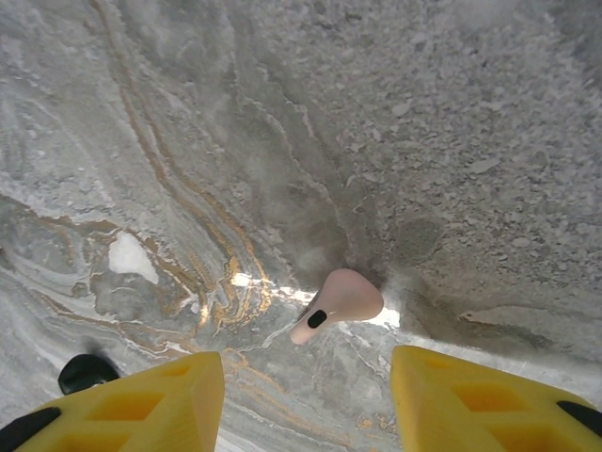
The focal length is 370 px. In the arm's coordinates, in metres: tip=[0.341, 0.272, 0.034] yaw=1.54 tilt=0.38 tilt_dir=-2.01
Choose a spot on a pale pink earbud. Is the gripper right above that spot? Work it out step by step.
Pale pink earbud: pixel (348, 298)
Where the gripper would land: (328, 324)
Error right in the picture ≈ 0.008 m
Error up in the picture ≈ 0.014 m
Picture right, in the arm's axes = (cos(yaw), sin(yaw)) = (cos(1.54), sin(1.54)) = (0.031, 1.000)
Picture up, in the arm's axes = (-sin(yaw), cos(yaw)) = (-1.000, 0.031)
Move = error right * picture right + error up * picture up = 0.008 * (0.031, 1.000) + 0.014 * (-1.000, 0.031) = (-0.014, 0.008) m
Goal = tip + move = (0.341, 0.272) + (-0.014, 0.008) = (0.327, 0.280) m
Length of the move = sqrt((-0.014)^2 + 0.008^2) = 0.016 m
Lined up (within 0.02 m)? 0.016 < 0.02, so yes
